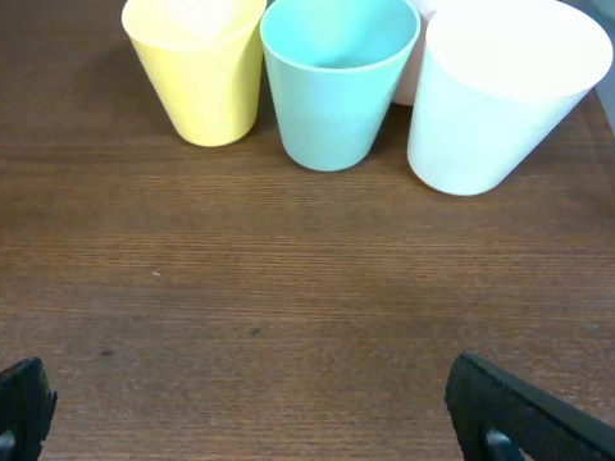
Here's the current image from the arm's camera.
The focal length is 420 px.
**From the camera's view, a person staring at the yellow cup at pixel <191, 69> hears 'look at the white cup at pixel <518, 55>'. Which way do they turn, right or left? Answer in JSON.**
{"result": "right"}

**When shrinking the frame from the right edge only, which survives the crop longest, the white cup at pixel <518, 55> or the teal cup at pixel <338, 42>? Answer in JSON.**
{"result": "the teal cup"}

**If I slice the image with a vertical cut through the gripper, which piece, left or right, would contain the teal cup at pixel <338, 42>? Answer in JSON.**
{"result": "right"}

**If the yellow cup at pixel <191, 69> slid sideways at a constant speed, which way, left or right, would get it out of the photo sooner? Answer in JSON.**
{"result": "left"}

